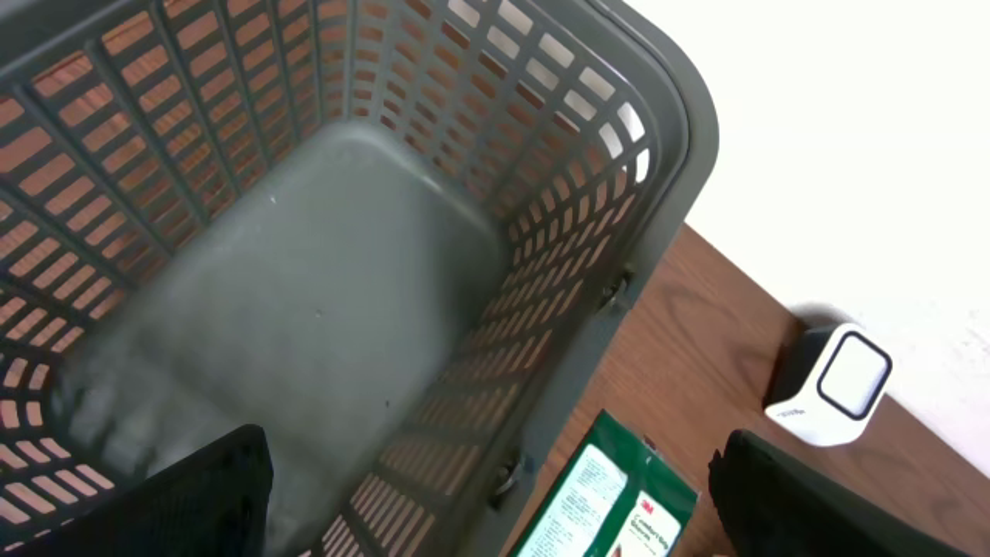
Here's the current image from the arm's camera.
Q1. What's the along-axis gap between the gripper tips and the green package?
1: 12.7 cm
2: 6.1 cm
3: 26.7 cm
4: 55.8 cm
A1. 3

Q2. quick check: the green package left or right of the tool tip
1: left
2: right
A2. 2

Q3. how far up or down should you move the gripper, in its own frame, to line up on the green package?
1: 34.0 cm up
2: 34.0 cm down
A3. 2

